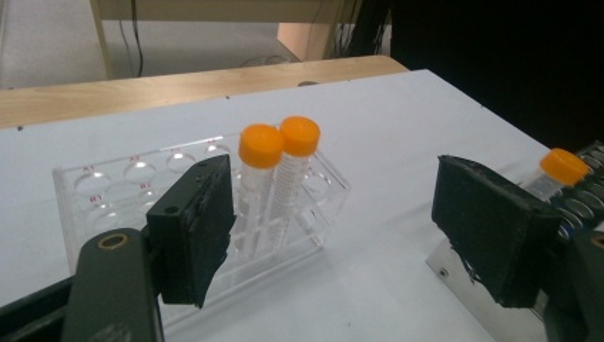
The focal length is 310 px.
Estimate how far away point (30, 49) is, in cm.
156.6
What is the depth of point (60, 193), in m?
0.156
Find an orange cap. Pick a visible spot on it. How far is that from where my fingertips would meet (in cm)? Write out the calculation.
Where the fingertips would meet: pixel (329, 188), depth ≈ 11.2 cm
Orange cap: pixel (564, 167), depth ≈ 17.4 cm
Forward = object depth - fingertip depth = 17.4 - 11.2 = 6.2 cm
Right of the fingertips ≈ 14.0 cm
Down from the fingertips ≈ -0.8 cm
Distance = sqrt(forward^2 + right^2 + down^2) = sqrt(6.2^2 + 14.0^2 + (-0.8)^2) = 15.3 cm
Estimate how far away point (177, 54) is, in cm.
178.1
